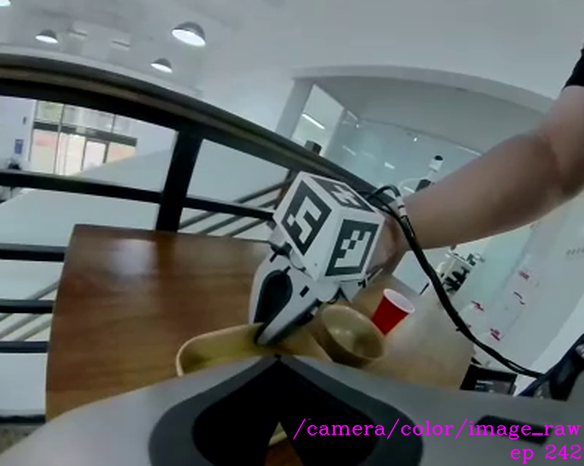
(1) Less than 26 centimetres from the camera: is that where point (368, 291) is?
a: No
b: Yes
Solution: a
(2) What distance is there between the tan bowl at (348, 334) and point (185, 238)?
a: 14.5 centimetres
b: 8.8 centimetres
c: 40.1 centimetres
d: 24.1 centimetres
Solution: c
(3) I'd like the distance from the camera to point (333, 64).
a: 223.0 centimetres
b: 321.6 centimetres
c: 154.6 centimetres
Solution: a
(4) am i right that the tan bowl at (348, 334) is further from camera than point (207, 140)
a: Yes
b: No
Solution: b
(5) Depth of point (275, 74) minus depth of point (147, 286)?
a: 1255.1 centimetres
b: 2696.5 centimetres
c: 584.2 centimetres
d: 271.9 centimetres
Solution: d
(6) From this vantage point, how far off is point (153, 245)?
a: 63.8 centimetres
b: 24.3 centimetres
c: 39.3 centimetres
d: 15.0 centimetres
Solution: c
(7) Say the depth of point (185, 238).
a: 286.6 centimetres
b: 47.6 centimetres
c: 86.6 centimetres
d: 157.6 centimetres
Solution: b
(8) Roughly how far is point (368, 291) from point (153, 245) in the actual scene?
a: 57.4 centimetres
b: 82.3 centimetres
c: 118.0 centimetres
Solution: a
